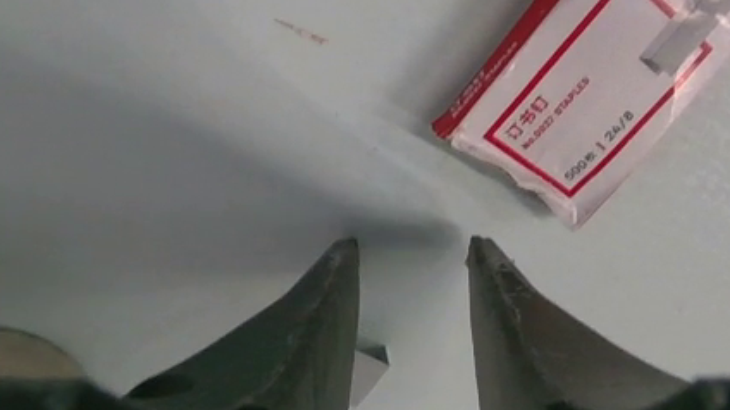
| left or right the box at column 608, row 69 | right |
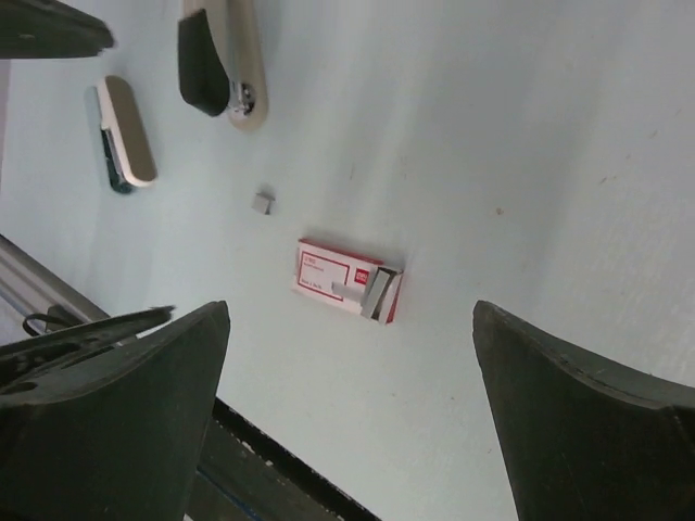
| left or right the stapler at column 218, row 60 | left |
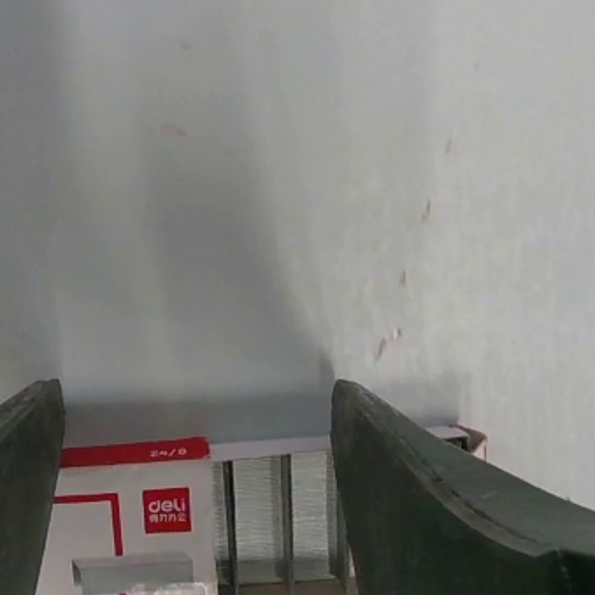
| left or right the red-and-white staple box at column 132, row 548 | left |
